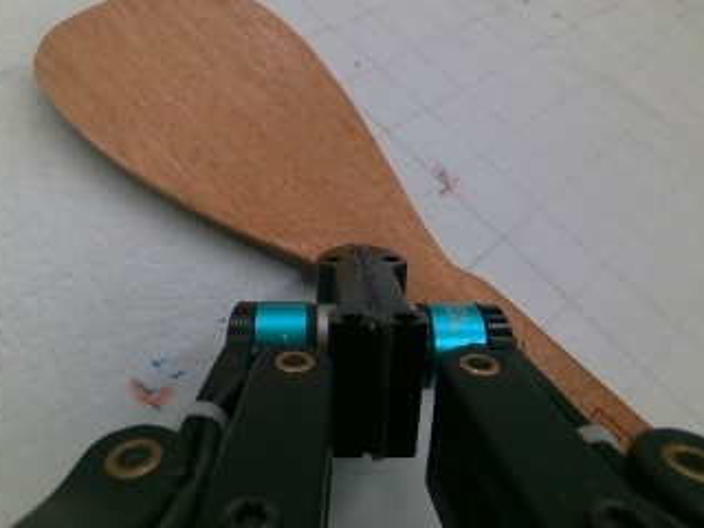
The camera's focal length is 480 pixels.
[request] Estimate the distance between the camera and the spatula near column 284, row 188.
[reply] 4.4 inches
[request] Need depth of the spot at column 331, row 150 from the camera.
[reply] 4.9 inches
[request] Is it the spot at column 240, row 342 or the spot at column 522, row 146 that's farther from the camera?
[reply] the spot at column 522, row 146
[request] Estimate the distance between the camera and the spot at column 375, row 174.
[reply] 4.8 inches
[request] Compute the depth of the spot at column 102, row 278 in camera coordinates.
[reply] 4.1 inches
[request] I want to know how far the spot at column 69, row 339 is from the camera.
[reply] 3.8 inches
